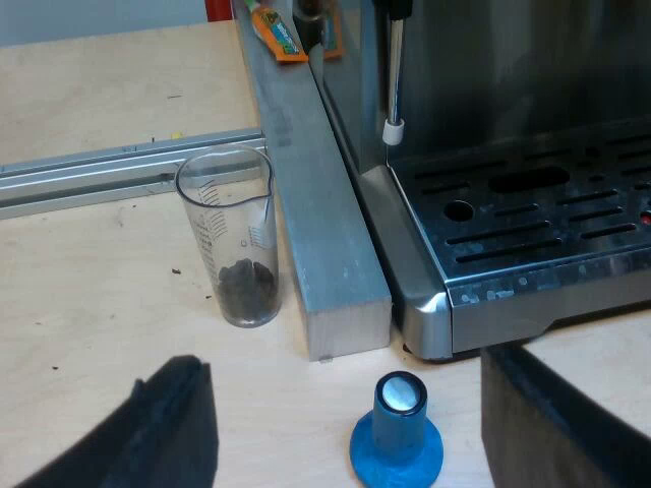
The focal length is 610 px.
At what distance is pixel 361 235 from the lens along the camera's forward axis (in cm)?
38.4

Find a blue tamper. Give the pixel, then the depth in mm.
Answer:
[398,436], 295 mm

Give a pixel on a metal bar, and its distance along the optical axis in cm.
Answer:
(315, 223), 39.3 cm

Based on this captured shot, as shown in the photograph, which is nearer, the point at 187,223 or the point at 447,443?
the point at 447,443

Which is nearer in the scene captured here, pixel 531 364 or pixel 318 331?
pixel 531 364

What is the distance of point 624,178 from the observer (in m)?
0.406

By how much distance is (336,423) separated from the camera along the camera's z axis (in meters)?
0.354

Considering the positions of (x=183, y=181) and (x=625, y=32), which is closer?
(x=183, y=181)

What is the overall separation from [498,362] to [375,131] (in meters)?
0.316

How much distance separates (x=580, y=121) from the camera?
43.8 centimetres

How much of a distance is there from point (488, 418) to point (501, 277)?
248mm

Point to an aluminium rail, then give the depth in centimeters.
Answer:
[91,173], 46.5 centimeters

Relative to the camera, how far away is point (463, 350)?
0.366 metres

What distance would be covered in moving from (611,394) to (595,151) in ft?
0.543

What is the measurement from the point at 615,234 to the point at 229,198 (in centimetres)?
23.3

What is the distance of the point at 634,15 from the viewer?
389mm

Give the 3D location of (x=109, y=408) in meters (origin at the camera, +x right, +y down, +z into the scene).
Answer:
(-0.131, 0.087, 0.364)

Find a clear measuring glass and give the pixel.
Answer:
[237, 238]

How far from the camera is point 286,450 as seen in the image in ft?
1.129

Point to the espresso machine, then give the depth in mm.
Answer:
(510, 154), 426 mm

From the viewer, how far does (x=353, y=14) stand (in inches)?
14.92

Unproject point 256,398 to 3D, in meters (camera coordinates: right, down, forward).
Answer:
(-0.046, 0.082, 0.366)
